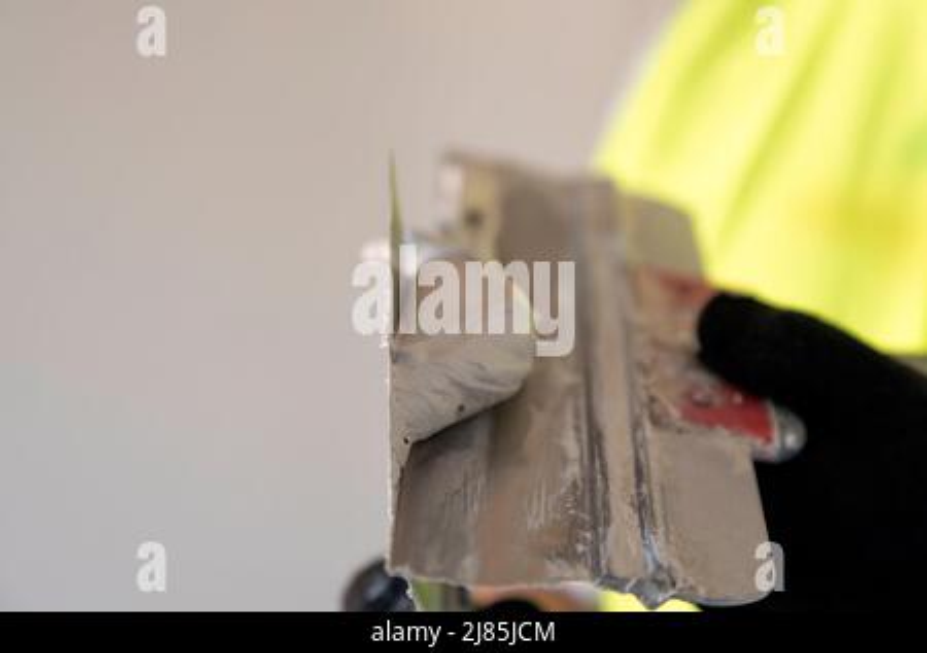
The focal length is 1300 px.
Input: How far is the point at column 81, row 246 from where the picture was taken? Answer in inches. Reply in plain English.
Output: Along the camera's viewing axis, the point at column 81, row 246 is 24.6 inches out.
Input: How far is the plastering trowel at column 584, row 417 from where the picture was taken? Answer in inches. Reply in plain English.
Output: Along the camera's viewing axis, the plastering trowel at column 584, row 417 is 24.9 inches out.
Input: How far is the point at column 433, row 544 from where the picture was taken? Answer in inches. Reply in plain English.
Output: Along the camera's viewing axis, the point at column 433, row 544 is 21.7 inches out.
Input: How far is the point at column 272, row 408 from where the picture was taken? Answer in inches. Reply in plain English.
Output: Along the camera's viewing axis, the point at column 272, row 408 is 29.0 inches out.
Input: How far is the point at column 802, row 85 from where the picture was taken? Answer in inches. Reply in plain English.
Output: Along the camera's viewing axis, the point at column 802, row 85 is 30.4 inches out.
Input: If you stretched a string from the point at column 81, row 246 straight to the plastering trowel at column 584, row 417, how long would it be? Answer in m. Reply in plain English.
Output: distance from the point at column 81, row 246 to the plastering trowel at column 584, row 417 is roughly 0.256 metres
